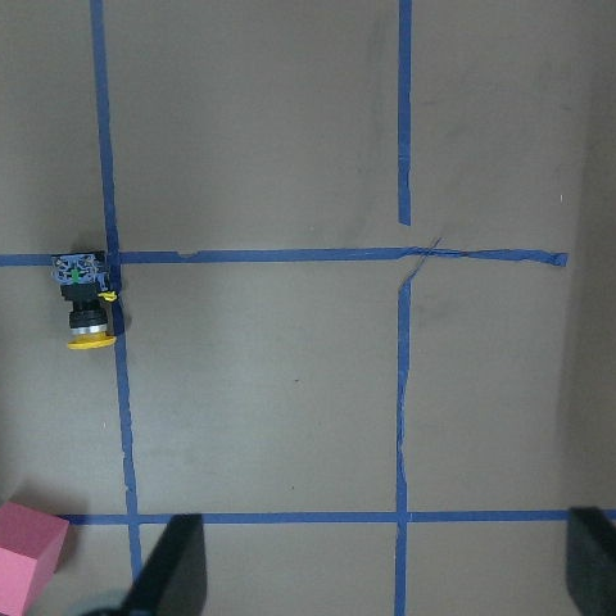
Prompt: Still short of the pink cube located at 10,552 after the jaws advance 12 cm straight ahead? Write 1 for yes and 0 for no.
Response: 1

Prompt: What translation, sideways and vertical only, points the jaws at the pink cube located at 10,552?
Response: left: 27.6 cm, then down: 16.8 cm

